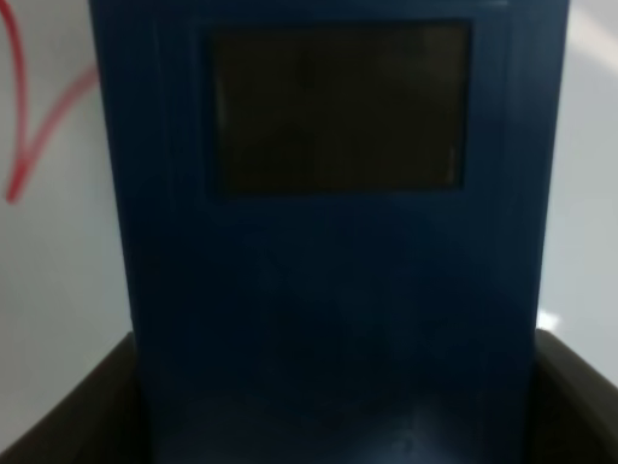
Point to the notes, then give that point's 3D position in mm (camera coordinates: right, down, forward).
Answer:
[19, 84], at (-75, -38, 189)

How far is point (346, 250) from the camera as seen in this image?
86 millimetres

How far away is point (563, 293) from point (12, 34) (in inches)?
6.19

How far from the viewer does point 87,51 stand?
0.187 m

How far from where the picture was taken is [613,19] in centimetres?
17.5

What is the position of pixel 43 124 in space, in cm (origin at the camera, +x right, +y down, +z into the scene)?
(-6.9, -2.8, 19.1)

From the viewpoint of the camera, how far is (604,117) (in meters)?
0.181

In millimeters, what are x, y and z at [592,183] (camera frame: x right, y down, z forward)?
(72, -12, 185)

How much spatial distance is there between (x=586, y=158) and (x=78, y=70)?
0.430ft

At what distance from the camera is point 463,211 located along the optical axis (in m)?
0.085

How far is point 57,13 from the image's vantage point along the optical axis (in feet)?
0.605

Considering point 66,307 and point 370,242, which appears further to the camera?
point 66,307

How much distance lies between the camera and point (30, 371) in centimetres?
20.9

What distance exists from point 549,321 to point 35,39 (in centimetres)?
15.5

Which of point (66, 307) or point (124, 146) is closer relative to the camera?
point (124, 146)

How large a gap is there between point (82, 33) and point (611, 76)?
0.132 meters

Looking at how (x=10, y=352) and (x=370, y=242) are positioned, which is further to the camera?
(x=10, y=352)

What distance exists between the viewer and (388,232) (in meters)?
0.085

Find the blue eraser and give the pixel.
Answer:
(333,288)
